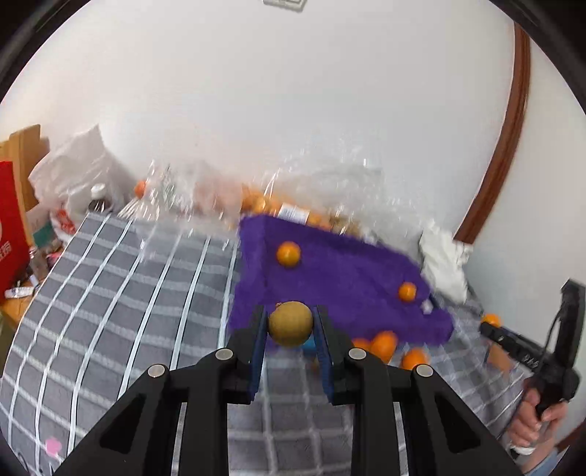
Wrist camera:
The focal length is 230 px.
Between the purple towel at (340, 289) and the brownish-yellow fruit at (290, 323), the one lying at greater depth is the purple towel.
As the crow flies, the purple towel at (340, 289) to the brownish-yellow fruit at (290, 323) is 24.0 centimetres.
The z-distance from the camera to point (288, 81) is 37.4 centimetres.
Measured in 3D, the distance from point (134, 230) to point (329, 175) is 40.6 centimetres.
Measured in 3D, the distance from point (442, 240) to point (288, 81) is 51.9 centimetres.
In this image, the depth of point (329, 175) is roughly 48.0 centimetres.
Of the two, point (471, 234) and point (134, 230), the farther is point (471, 234).
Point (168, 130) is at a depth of 39.9 centimetres.
